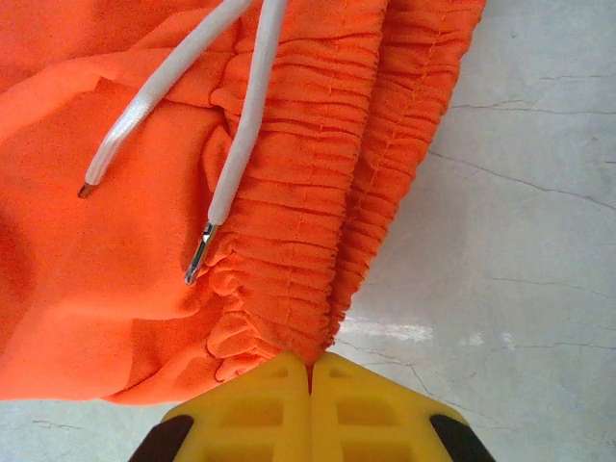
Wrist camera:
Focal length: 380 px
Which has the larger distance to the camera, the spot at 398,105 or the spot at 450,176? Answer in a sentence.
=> Measured from the camera, the farther of the spot at 398,105 and the spot at 450,176 is the spot at 450,176.
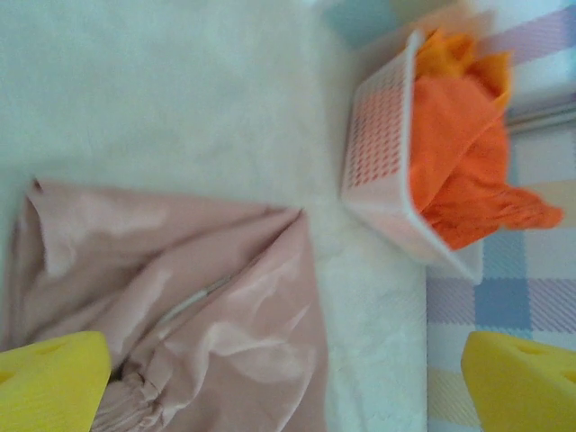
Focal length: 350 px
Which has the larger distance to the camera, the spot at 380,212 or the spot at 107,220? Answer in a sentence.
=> Measured from the camera, the farther of the spot at 380,212 and the spot at 107,220 is the spot at 380,212.
